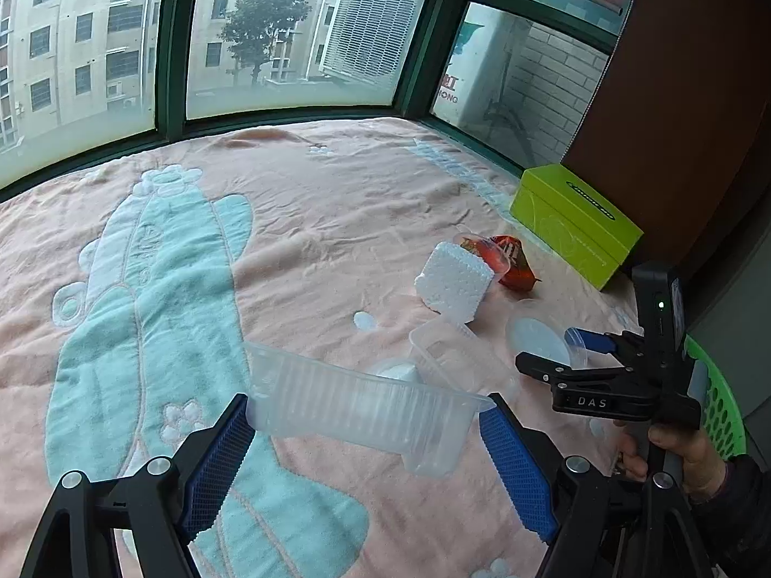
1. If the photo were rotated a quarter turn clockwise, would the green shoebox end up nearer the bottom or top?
bottom
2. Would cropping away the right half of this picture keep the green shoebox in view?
no
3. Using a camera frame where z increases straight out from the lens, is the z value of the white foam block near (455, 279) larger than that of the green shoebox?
no
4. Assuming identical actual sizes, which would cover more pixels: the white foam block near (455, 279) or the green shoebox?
the white foam block
